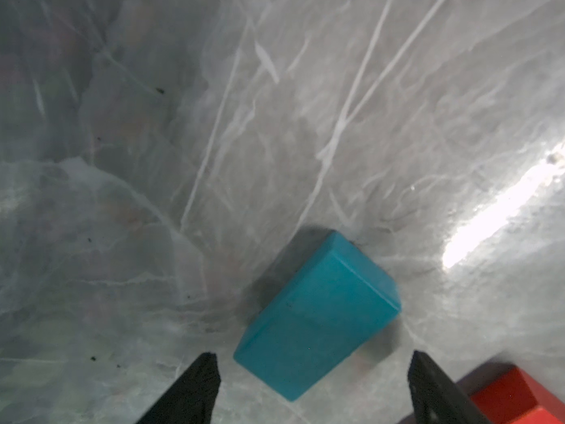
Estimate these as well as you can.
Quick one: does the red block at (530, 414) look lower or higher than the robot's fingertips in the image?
lower
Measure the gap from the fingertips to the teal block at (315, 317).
~1.8 cm
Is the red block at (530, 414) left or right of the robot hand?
right
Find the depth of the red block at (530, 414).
~8.9 cm
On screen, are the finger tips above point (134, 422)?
yes
